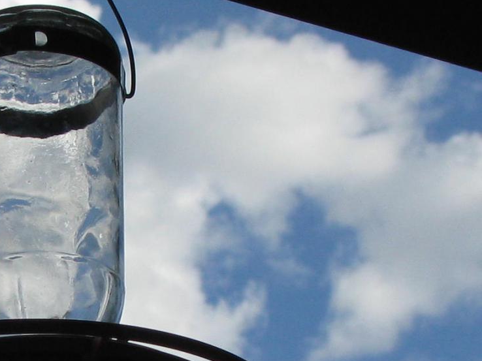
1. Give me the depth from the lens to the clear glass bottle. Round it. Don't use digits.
Seventy-six centimetres
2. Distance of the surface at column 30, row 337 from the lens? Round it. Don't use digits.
Fifty-three centimetres
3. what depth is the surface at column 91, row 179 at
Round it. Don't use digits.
Seventy-six centimetres
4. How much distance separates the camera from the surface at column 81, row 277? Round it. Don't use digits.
Seventy centimetres
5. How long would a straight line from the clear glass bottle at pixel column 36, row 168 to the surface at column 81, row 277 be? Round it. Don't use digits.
Eight centimetres
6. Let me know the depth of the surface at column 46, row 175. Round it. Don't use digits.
Seventy-six centimetres
